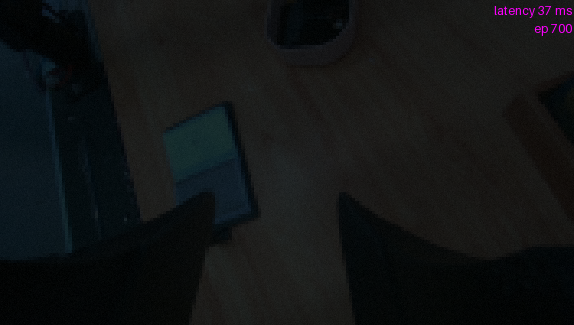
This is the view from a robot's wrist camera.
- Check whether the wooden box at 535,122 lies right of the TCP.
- yes
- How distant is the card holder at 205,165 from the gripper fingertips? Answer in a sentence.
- That's about 22.9 centimeters.
